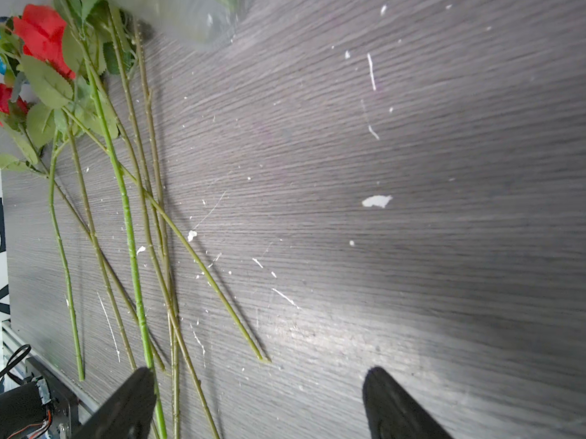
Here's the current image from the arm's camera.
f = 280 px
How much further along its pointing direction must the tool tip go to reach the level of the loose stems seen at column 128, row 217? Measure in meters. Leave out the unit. 0.165
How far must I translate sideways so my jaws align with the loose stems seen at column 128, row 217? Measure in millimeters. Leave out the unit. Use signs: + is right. -117
